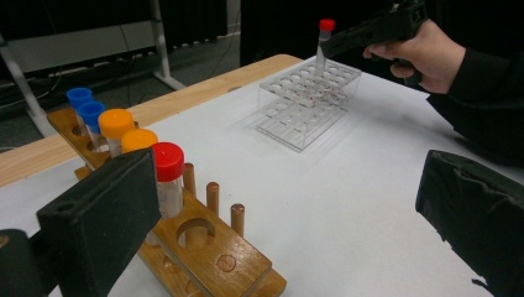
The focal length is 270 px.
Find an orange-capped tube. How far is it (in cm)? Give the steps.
Location: (115, 119)
Edges: (104, 136), (133, 123)
Apparent size = sqrt((133 - 104)**2 + (136 - 123)**2) = 32 px
True size ~ 2.0 cm
Distance from the camera = focal length * true size / apparent size = 270 * 2.0 / 32 = 16.9 cm
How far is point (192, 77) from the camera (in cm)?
193.2
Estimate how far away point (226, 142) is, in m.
0.369
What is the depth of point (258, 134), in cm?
39.0
